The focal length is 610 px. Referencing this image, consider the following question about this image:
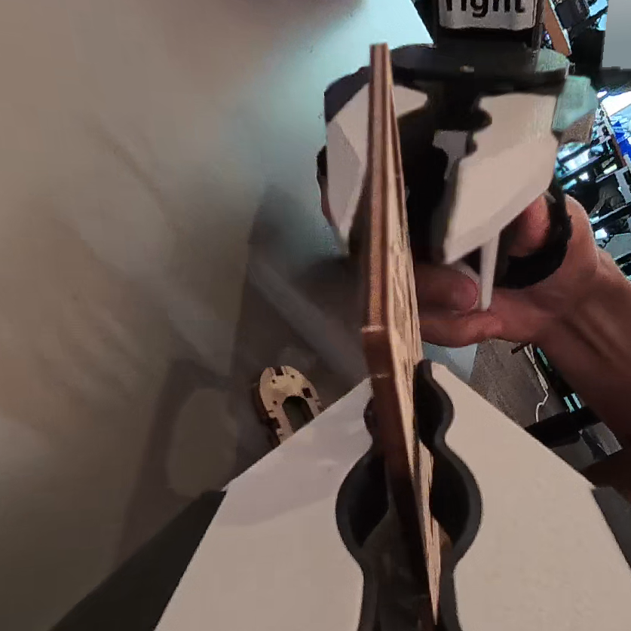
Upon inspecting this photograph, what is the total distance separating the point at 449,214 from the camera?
155 millimetres

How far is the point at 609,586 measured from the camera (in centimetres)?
6.8

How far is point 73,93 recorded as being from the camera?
0.194m

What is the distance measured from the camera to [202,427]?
0.541 feet

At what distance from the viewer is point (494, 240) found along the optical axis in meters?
0.184

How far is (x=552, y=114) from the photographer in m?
0.200

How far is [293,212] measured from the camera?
262 millimetres

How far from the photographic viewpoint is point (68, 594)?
0.384 feet
